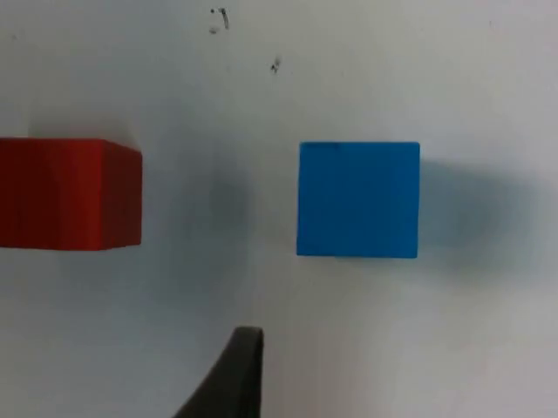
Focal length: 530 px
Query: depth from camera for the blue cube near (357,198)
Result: Around 22.0 cm.
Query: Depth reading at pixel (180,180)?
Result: About 27.9 cm from the camera.
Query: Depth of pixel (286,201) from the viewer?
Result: It's about 27.4 cm away.
